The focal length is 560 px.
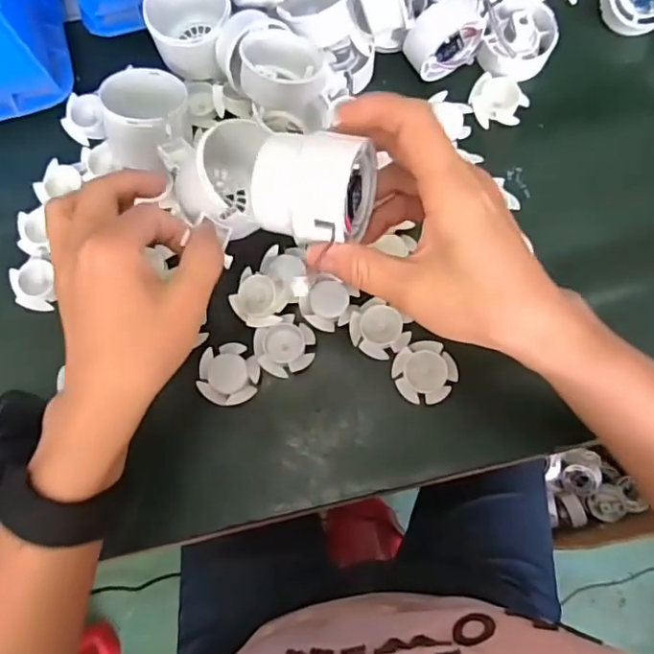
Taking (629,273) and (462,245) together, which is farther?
(629,273)

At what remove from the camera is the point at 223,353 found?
379 millimetres

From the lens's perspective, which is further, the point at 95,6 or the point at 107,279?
the point at 95,6

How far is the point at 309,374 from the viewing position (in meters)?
0.384

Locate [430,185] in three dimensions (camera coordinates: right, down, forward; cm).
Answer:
(4.4, -6.1, 24.2)

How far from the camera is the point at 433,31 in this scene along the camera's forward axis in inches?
15.12

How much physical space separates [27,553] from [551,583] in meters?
0.489

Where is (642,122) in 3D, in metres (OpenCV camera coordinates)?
(0.229, -0.149, 0.410)

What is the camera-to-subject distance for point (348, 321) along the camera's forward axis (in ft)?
1.257

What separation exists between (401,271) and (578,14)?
0.307 meters

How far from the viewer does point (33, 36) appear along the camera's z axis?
406mm

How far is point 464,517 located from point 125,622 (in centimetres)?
77.8

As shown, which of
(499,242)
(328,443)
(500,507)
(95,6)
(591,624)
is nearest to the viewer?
(499,242)

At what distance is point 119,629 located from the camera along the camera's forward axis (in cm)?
102.2

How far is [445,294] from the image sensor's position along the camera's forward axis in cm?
25.4

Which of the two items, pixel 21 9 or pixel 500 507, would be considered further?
pixel 500 507

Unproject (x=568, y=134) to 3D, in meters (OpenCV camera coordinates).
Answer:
(0.177, -0.141, 0.412)

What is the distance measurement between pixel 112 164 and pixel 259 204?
0.665ft

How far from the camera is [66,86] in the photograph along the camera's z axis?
42.3cm

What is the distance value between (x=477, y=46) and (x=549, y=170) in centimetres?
10.6

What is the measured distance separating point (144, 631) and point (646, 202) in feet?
3.550

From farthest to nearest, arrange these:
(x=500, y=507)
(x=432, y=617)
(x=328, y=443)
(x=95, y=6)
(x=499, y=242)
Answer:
(x=500, y=507) > (x=95, y=6) > (x=328, y=443) > (x=432, y=617) > (x=499, y=242)

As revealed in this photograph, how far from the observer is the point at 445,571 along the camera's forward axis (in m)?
0.557
